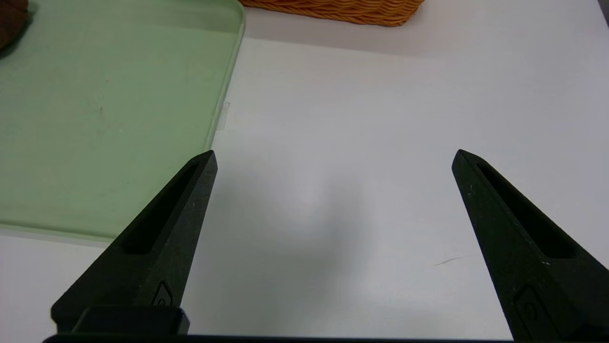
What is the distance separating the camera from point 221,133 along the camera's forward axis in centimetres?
27.2

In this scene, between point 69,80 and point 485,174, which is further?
point 69,80

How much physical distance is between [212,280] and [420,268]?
152 mm

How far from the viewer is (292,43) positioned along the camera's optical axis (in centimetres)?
32.1

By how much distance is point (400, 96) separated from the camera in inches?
11.67

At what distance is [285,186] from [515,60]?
0.918 feet

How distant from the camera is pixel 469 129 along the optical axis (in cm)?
28.3

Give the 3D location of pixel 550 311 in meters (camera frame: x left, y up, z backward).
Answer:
(-0.052, -0.029, -0.065)

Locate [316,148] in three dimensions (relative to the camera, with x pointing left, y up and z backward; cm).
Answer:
(-0.8, 2.2, -26.9)

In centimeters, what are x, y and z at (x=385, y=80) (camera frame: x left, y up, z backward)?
(-7.8, 9.2, -30.4)

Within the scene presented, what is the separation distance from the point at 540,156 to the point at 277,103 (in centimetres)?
24.2

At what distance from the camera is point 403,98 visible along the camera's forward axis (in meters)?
0.29

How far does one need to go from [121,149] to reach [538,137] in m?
0.37

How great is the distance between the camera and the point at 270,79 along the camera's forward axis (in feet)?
0.98

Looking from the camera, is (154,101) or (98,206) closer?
(98,206)

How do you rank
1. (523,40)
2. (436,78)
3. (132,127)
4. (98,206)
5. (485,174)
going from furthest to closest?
(523,40) > (436,78) > (132,127) > (98,206) > (485,174)

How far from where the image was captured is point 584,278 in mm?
65

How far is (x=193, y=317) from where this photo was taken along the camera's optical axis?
0.21 meters

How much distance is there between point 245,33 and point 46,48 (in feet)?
0.64

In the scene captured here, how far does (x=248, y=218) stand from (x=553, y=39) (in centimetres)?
38.0

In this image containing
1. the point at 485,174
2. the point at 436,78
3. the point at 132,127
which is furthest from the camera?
the point at 436,78

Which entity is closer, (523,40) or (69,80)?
(69,80)

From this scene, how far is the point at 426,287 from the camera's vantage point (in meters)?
0.22
